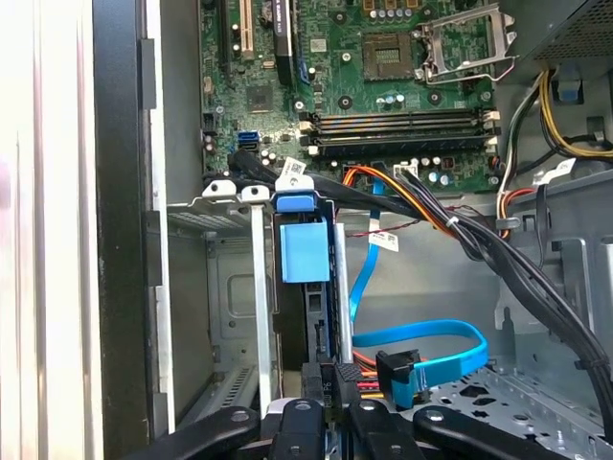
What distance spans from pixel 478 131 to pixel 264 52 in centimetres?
18.8

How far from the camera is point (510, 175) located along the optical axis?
30.5cm

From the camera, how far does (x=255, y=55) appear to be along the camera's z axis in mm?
317

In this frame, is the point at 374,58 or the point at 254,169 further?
the point at 374,58

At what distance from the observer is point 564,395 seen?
251mm

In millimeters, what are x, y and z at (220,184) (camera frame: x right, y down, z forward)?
(-38, -23, 170)

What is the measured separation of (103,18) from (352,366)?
0.18m

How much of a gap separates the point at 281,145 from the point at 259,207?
153mm

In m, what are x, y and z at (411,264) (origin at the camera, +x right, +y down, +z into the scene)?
(0.092, 0.025, 0.327)

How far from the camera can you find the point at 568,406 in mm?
232

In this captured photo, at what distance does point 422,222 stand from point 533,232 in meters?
0.09

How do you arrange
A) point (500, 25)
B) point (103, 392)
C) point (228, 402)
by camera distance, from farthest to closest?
1. point (500, 25)
2. point (228, 402)
3. point (103, 392)

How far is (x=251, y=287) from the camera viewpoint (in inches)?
12.70

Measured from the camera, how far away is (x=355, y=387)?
0.432 feet

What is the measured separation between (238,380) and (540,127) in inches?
12.64

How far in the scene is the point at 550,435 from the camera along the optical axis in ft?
0.66

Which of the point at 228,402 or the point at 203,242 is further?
the point at 203,242

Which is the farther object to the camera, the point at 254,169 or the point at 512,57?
the point at 512,57

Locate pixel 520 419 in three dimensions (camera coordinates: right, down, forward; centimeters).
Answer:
(12.7, 10.8, 22.1)

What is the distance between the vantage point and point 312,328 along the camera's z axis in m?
0.17

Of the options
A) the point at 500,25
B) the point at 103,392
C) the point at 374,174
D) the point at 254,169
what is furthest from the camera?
the point at 500,25

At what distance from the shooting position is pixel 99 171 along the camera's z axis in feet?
0.51

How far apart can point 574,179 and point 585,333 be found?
8.9 centimetres
